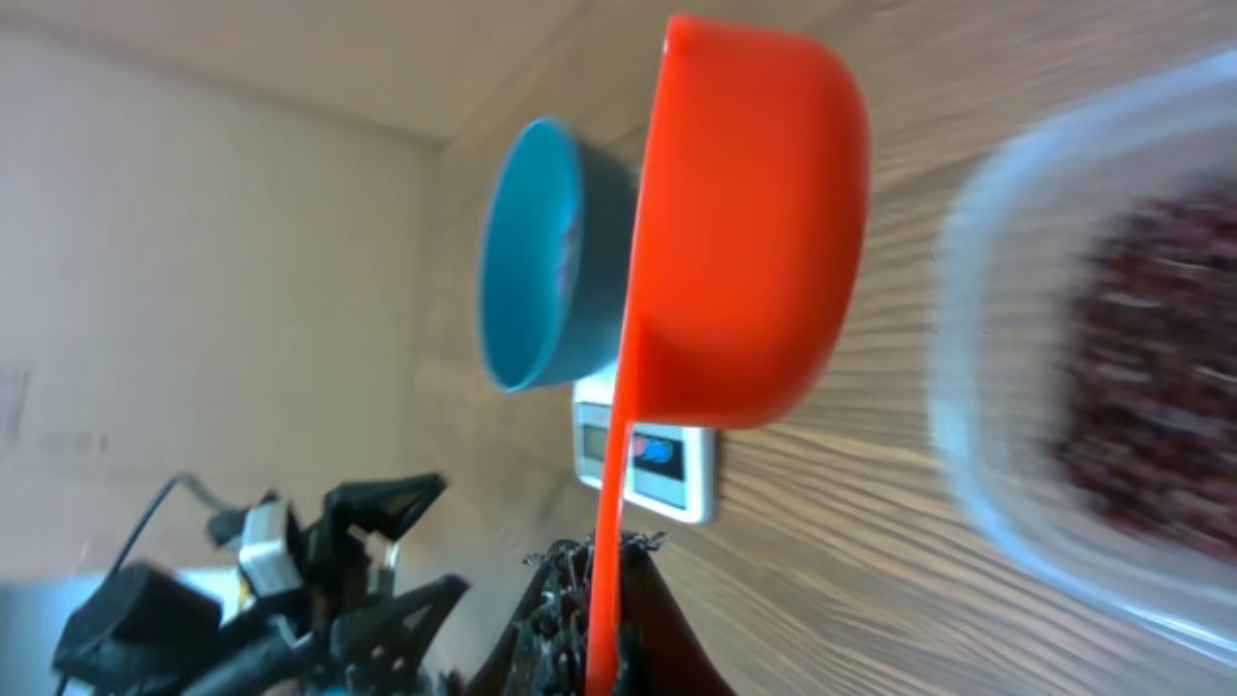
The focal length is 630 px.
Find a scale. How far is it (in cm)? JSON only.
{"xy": [667, 476], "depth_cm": 37.3}
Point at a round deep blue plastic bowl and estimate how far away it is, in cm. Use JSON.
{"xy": [547, 213], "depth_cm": 45.4}
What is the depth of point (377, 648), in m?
0.387
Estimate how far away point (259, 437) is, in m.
1.011
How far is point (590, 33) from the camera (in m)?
0.594
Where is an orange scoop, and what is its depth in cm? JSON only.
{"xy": [754, 186], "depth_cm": 9.4}
